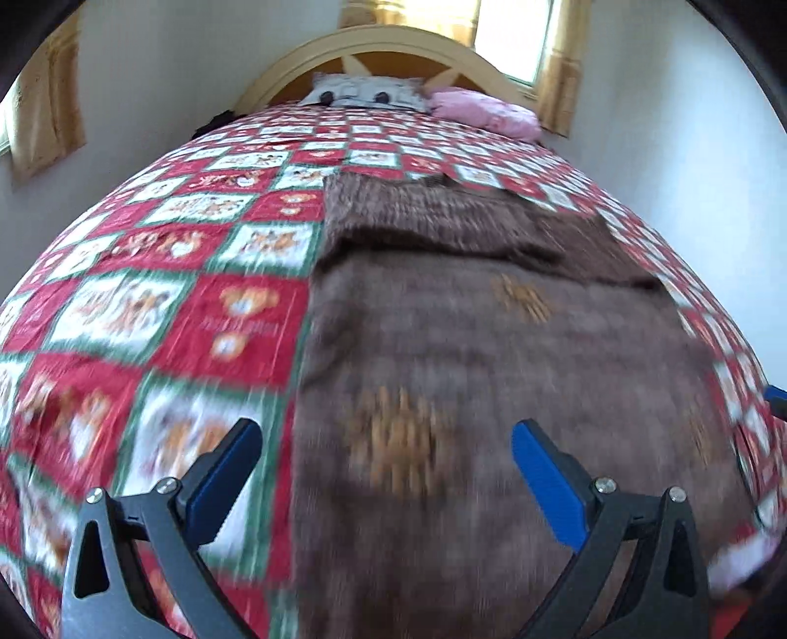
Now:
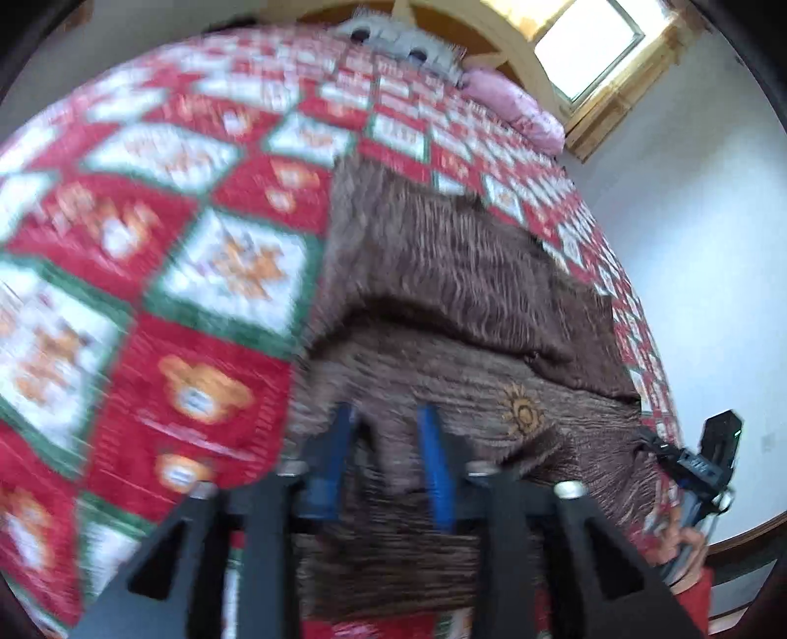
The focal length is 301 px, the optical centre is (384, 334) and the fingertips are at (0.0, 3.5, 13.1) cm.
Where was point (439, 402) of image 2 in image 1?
[428, 288]
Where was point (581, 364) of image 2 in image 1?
[580, 263]
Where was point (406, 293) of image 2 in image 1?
[382, 226]
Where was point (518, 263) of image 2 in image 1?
[492, 207]
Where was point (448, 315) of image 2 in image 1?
[422, 235]
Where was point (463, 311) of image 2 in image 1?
[439, 234]
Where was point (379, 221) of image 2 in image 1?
[361, 202]
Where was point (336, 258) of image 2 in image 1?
[331, 225]
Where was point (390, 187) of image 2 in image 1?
[367, 183]
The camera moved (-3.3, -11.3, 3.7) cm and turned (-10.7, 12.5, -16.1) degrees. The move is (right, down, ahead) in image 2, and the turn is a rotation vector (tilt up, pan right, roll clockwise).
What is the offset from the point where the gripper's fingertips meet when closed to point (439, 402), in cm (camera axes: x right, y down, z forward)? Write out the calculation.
Match in image 1: (428, 288)
Lens distortion: small
Corrected for the turn = (428, 288) rotated by (10.7, -12.5, 16.1) degrees = (383, 235)
Disparity in y = 235 − 402 = -167 px
Pixels from centre = 235 − 334 = -99 px
Depth = (focal length × move down − pixels from centre × move ahead) ÷ disparity = (301 × (-11.3) − (-99) × 3.7) ÷ (-167) = (-3401.3 − (-366.3)) ÷ (-167) = -3035 ÷ (-167) = 18.2 cm
Right of the camera = (x − centre x) × depth ÷ focal length = (439 − 384) × 18.2 ÷ 301 = 3.3 cm
Down from the camera = (y − centre y) × depth ÷ focal length = (402 − 334) × 18.2 ÷ 301 = 4.1 cm
Offset = (right, down, depth) − fingertips = (3.3, 4.1, 18.2) − (0.0, 3.5, 13.1) = (3.3, 0.6, 5.1) cm
Is that point where the fingertips would close? no
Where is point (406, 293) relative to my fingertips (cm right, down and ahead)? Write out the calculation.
Match in image 1: (382, 226)
Lens distortion: small
Corrected for the turn = (382, 226) rotated by (10.7, -12.5, 16.1) degrees = (355, 150)
Disparity in y = 150 − 293 = -143 px
Pixels from centre = 150 − 334 = -184 px
Depth = (focal length × move down − pixels from centre × move ahead) ÷ disparity = (301 × (-11.3) − (-184) × 3.7) ÷ (-143) = (-3401.3 − (-680.8)) ÷ (-143) = -2720.5 ÷ (-143) = 19.0 cm
Right of the camera = (x − centre x) × depth ÷ focal length = (406 − 384) × 19.0 ÷ 301 = 1.4 cm
Down from the camera = (y − centre y) × depth ÷ focal length = (293 − 334) × 19.0 ÷ 301 = -2.6 cm
Offset = (right, down, depth) − fingertips = (1.4, -2.6, 19.0) − (0.0, 3.5, 13.1) = (1.4, -6.1, 5.9) cm
Is that point where the fingertips would close? no
